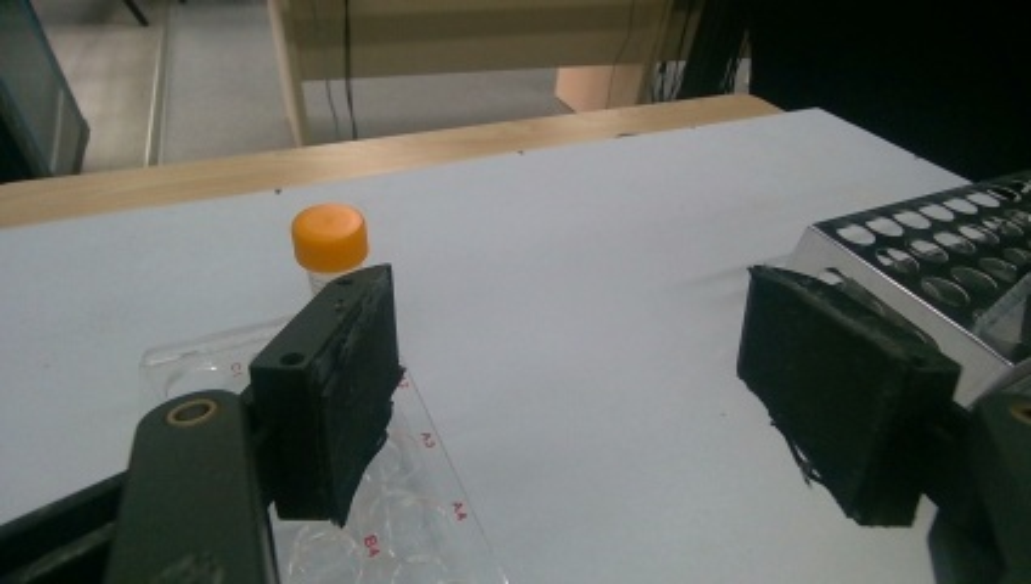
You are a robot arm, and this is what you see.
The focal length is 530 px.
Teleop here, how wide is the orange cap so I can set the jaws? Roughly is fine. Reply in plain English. Best guess: 0.02 m.
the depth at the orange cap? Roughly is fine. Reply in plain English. Maybe 0.15 m.
